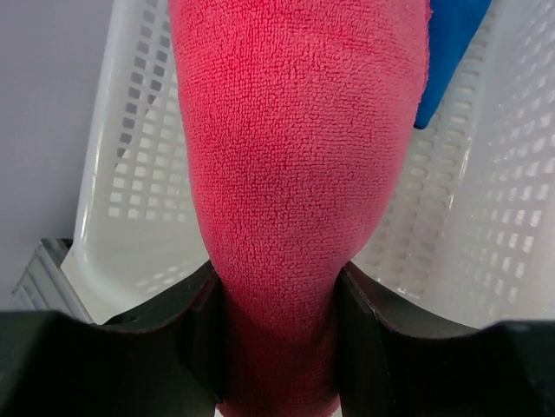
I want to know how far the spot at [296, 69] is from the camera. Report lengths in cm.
9.8 cm.
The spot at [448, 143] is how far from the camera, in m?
0.220 m.
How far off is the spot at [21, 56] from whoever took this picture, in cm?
26.7 cm.
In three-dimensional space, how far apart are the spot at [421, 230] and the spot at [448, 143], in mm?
59 mm.
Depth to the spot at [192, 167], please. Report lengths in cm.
11.7 cm.
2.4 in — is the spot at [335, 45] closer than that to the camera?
No.
